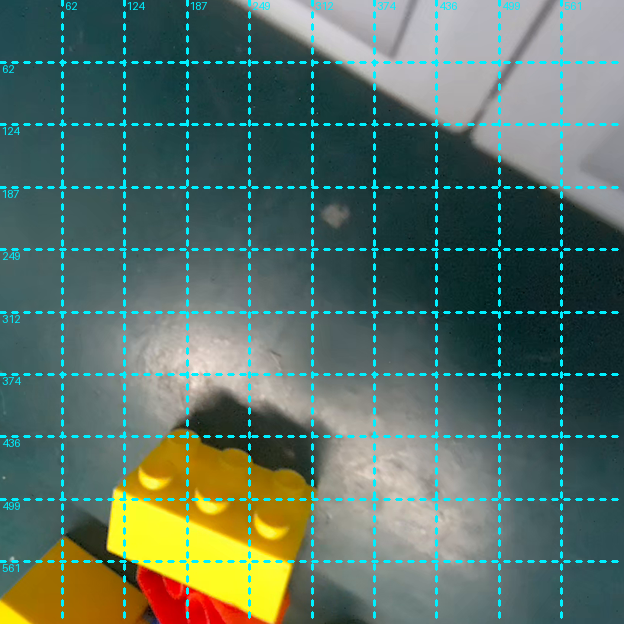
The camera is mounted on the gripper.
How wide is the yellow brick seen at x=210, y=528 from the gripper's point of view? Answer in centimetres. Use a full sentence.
Edge to edge, the yellow brick seen at x=210, y=528 spans 4.8 centimeters.

